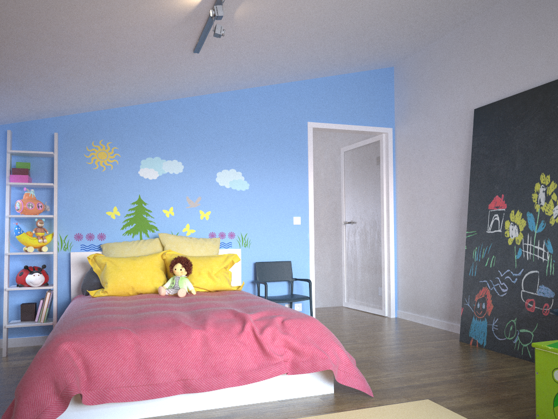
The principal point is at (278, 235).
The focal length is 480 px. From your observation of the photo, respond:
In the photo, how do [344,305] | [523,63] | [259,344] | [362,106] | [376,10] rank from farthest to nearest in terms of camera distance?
[344,305], [362,106], [523,63], [376,10], [259,344]

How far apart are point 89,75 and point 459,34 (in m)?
3.25

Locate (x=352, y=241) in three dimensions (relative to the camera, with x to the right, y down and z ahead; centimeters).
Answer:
(93, 7, 609)

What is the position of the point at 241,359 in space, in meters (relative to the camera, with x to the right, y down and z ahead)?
(-0.20, 0.65, 2.57)

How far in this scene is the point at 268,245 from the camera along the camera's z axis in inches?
194

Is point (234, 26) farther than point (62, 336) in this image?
Yes

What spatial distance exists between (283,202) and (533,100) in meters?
2.41

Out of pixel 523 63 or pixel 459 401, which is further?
pixel 523 63

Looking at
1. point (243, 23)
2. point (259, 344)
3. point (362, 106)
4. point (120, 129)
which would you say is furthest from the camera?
point (362, 106)

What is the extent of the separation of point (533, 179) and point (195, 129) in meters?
2.98

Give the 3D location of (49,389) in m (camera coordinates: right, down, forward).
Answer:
(-1.06, 0.71, 2.23)

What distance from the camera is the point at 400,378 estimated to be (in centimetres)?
309

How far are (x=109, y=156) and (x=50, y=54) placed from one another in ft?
5.13

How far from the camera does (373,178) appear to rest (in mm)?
5662

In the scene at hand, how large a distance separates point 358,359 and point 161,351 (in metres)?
1.66

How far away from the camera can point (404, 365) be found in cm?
339

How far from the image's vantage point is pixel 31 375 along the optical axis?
7.51ft

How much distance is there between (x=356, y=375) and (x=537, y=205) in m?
1.93

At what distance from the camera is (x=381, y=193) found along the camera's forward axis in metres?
5.50

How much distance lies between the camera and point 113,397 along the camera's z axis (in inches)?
90.9

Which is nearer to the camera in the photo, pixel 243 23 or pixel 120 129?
pixel 243 23

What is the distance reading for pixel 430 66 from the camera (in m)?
4.84

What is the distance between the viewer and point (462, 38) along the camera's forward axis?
4.40m
